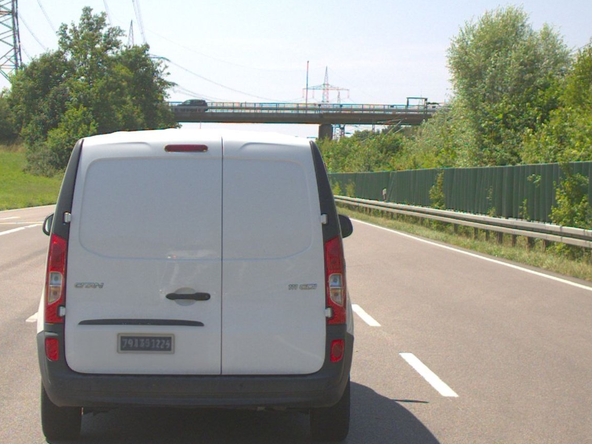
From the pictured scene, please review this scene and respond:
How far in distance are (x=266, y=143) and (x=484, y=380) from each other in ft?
14.9

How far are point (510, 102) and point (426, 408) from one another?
48.0 m

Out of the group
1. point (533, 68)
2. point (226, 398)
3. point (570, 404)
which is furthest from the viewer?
point (533, 68)

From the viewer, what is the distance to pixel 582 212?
108 feet

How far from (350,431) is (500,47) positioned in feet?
169

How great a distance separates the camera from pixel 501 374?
1400cm

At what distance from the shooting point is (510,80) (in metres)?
59.5

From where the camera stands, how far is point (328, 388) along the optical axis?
9442mm

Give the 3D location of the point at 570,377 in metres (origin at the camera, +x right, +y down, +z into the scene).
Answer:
(2.13, 1.20, 13.91)

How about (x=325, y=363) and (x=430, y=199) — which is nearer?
(x=325, y=363)

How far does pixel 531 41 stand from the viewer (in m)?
60.0

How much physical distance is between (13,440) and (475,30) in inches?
2060

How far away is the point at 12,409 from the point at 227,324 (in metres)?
2.53

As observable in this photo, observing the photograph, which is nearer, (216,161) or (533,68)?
(216,161)

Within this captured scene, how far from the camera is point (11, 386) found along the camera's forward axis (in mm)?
12758

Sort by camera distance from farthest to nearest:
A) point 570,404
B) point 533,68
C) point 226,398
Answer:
point 533,68 → point 570,404 → point 226,398

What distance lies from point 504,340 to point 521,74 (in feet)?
141

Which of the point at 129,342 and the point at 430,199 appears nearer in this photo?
the point at 129,342

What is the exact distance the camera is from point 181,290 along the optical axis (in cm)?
942

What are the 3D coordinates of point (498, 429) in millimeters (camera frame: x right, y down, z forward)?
(1240, 1266, 10995)

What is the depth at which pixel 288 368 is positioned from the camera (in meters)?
9.45

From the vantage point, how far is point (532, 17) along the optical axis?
60.5m

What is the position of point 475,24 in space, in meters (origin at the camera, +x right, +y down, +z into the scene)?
(6.16, -6.73, 61.31)
